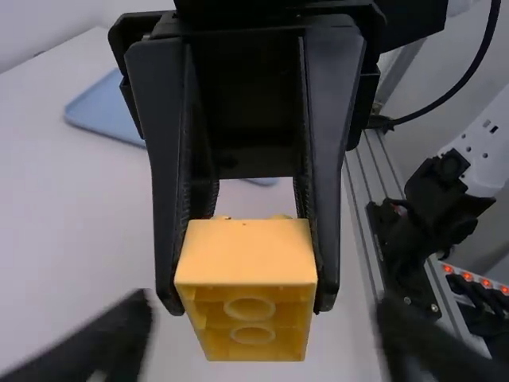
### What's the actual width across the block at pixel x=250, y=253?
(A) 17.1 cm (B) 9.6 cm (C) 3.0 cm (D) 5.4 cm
(C) 3.0 cm

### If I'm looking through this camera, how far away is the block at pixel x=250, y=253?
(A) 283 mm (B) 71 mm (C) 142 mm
(B) 71 mm

